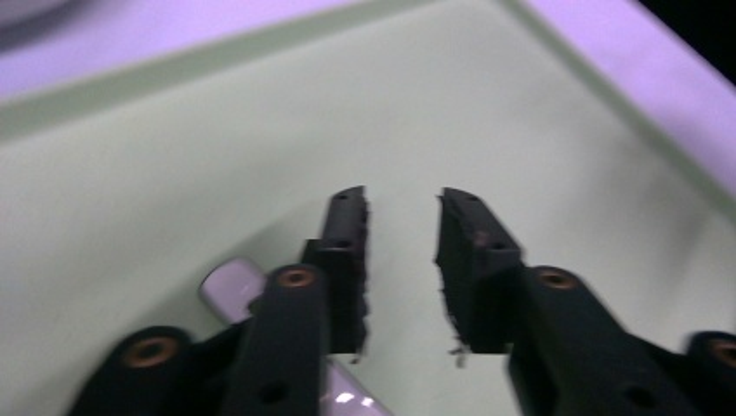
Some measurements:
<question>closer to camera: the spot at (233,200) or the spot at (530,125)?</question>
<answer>The spot at (233,200)</answer>
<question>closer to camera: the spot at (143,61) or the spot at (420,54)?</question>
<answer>The spot at (143,61)</answer>
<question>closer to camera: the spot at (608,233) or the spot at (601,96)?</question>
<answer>The spot at (608,233)</answer>
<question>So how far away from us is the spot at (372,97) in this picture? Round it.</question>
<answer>7 in</answer>
